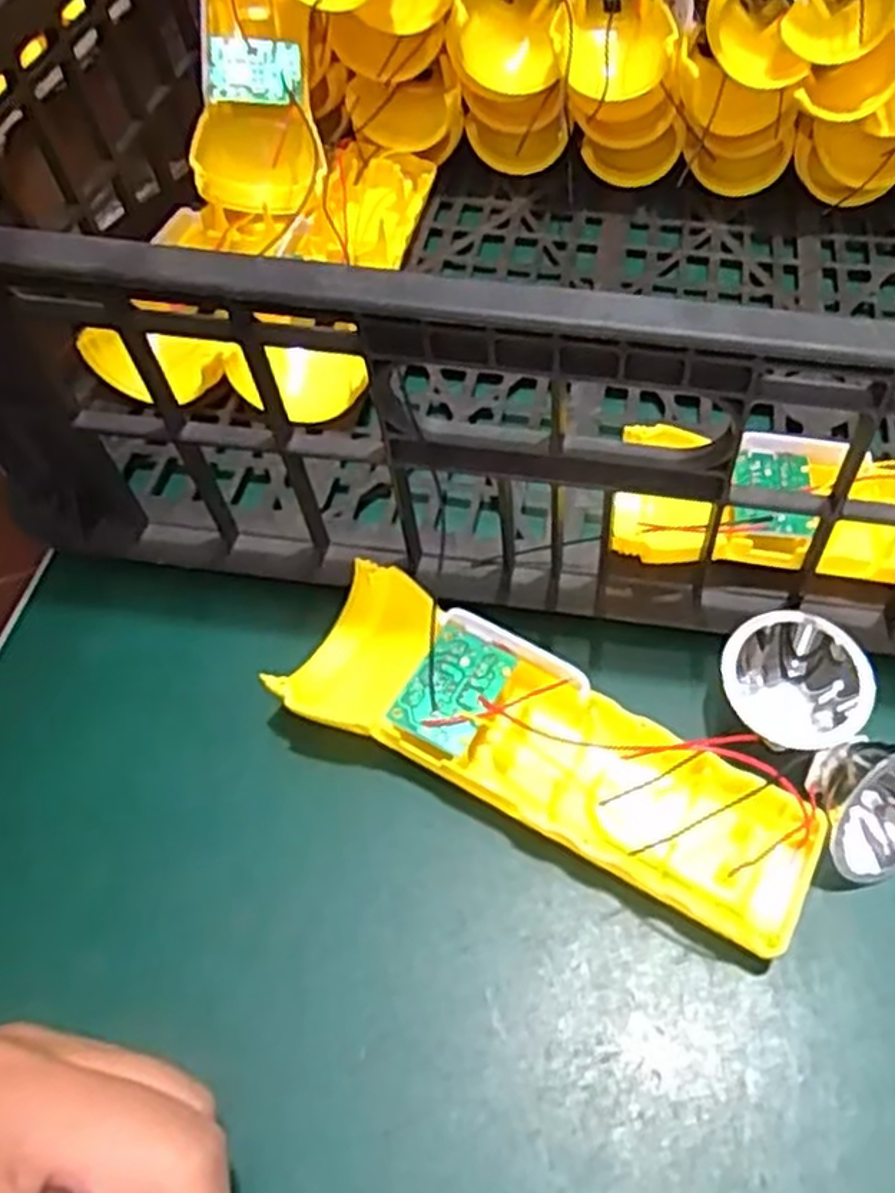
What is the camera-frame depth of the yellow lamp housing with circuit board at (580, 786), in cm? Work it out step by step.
Edges: (326, 636), (810, 890)
Actual size parallel to the image plane ≈ 16.3 cm
Size in the image = √((810 − 326)² + (890 − 636)²) = 547 px
Focal length ≈ 930 px
Depth = focal length × actual size ÷ size in the image = 930 × 16.3 ÷ 547 = 27.7 cm
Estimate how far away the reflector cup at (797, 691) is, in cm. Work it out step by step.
Edges: (720, 681), (875, 681)
Actual size parallel to the image plane ≈ 4.7 cm
Size in the image = 875 − 720 = 155 px
Depth = focal length × actual size ÷ size in the image = 930 × 4.7 ÷ 155 = 28.2 cm
